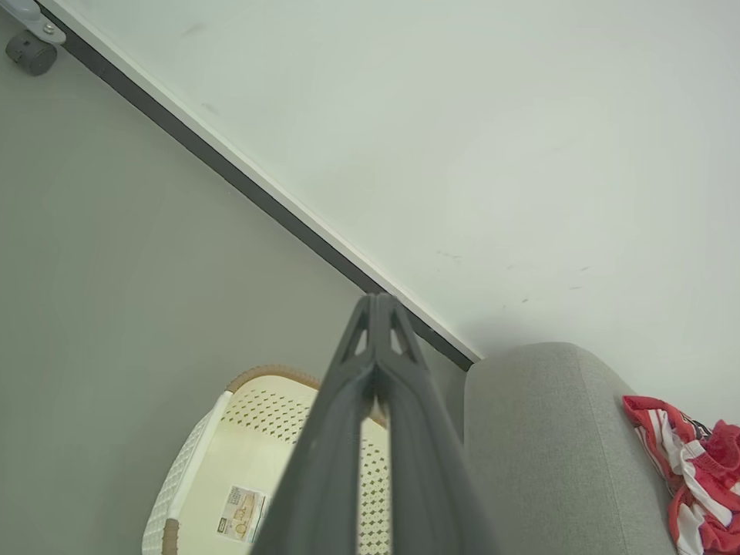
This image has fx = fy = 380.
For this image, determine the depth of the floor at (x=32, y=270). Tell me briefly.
Roughly 0.424 m from the viewpoint.
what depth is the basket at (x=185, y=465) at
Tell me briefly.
About 0.319 m from the camera.
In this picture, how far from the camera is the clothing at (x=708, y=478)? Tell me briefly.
Depth: 0.459 m.
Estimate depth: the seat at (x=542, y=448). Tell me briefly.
Roughly 0.530 m from the viewpoint.
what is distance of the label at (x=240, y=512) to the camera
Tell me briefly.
Maybe 0.462 m.
